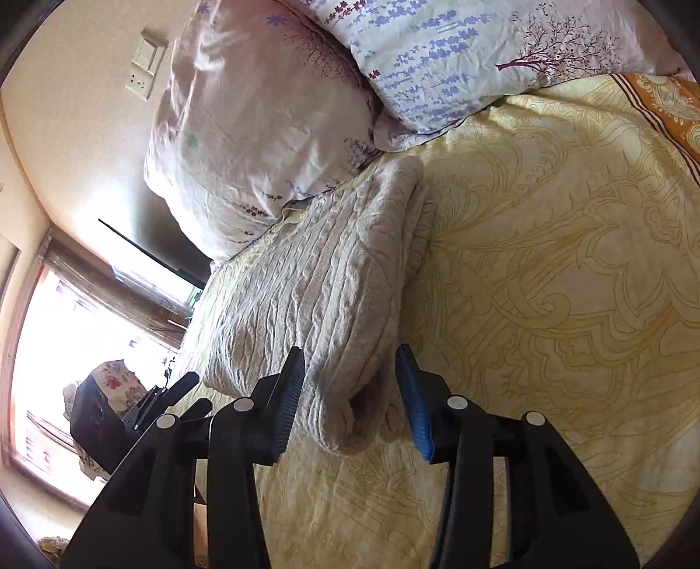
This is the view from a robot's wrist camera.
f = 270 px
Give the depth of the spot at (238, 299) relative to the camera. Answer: 26.3 cm
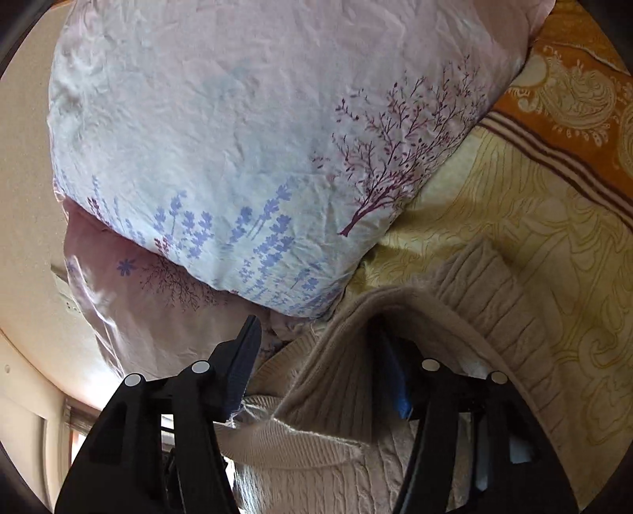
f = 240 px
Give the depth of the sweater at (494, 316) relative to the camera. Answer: 8.0 cm
